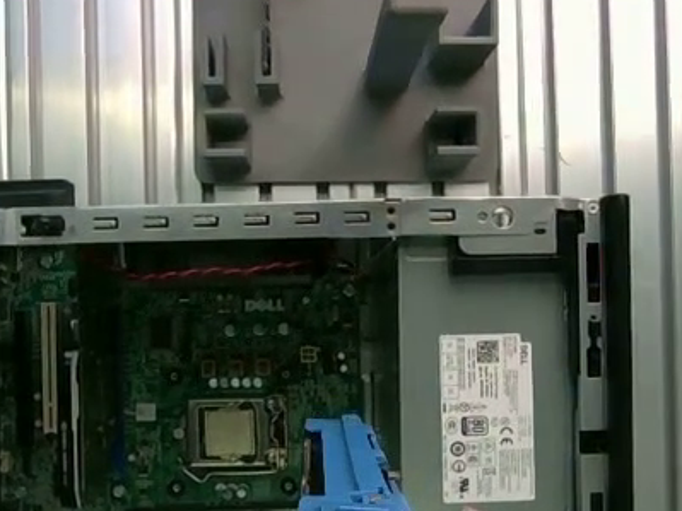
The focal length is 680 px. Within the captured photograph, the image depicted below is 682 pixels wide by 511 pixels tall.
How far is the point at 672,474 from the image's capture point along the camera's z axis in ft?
1.533

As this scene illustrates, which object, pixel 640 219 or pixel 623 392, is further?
pixel 640 219

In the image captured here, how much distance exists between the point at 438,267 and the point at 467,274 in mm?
14

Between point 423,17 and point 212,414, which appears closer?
point 423,17

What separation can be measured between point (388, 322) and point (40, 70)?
1.011 feet

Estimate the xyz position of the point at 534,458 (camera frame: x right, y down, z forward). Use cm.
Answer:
(8.9, 9.4, 30.9)

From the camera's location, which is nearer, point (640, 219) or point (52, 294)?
point (52, 294)

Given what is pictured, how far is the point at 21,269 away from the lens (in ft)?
1.453

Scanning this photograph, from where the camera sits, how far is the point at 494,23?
44.3cm

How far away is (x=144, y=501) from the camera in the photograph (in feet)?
1.424

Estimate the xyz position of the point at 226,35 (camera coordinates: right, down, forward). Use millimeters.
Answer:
(-78, -149, 467)

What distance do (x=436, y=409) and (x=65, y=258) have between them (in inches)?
10.82

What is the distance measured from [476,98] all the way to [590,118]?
8.2 cm

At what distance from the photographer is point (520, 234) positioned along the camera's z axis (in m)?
0.304

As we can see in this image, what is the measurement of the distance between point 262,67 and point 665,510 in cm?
40.9

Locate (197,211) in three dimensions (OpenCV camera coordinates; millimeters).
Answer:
(-63, -19, 296)

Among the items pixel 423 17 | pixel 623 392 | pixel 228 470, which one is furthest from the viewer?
pixel 228 470

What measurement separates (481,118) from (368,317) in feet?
0.477

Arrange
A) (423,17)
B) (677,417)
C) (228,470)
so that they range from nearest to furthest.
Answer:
(423,17) < (228,470) < (677,417)

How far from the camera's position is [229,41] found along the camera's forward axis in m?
0.467

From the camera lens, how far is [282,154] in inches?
18.29

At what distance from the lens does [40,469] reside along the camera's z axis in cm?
43.2

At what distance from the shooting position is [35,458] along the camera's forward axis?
0.433 m
